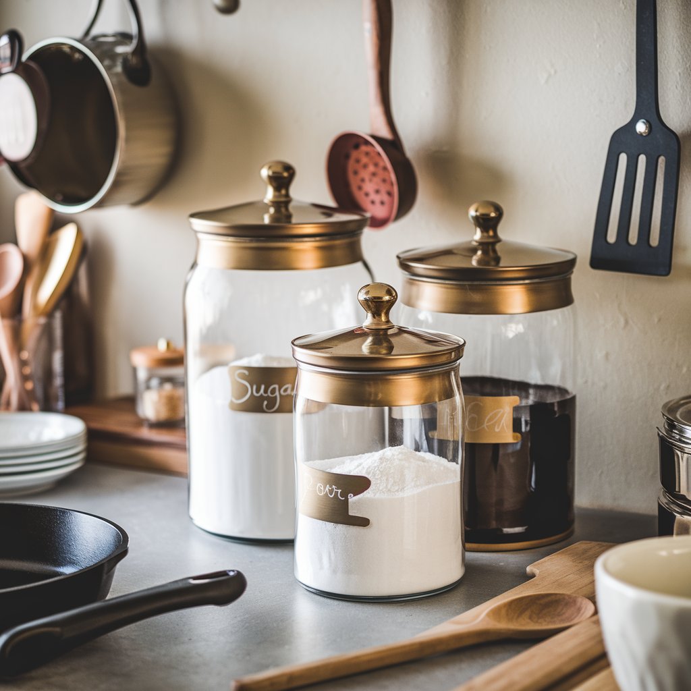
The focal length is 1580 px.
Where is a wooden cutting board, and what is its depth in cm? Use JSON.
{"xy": [545, 580], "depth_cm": 103.4}
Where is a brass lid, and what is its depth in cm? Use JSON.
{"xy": [278, 213], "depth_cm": 113.3}
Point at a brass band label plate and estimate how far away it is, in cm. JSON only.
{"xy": [330, 495], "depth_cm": 102.2}
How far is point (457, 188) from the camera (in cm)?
124.8
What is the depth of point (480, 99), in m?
1.23
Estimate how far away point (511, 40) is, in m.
1.20
